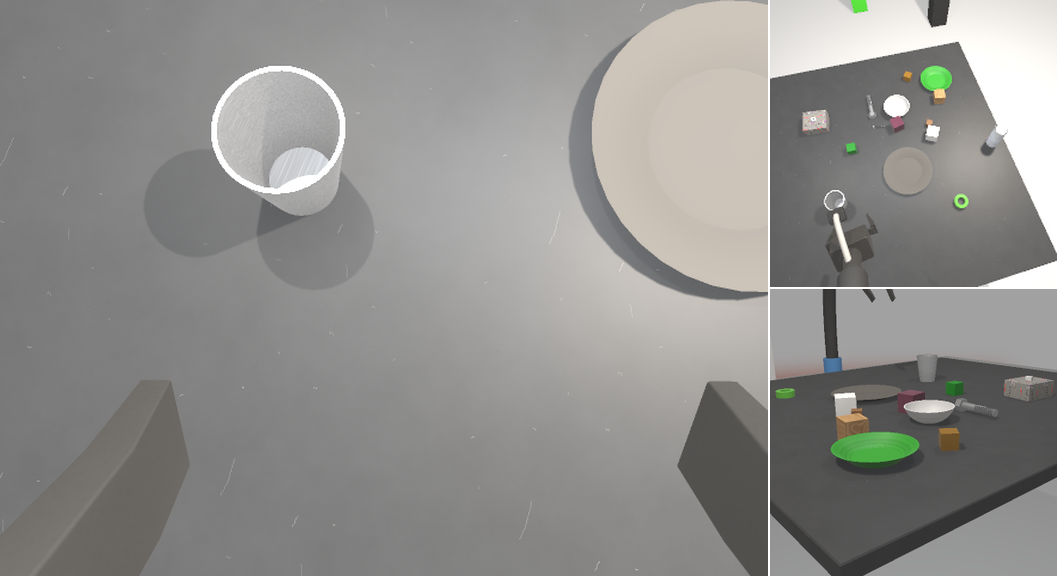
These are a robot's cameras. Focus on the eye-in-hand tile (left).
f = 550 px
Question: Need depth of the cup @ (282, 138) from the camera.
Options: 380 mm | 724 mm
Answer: 380 mm

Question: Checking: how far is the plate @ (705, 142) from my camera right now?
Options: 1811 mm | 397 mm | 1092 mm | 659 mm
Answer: 397 mm

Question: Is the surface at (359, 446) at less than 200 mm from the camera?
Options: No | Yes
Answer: No

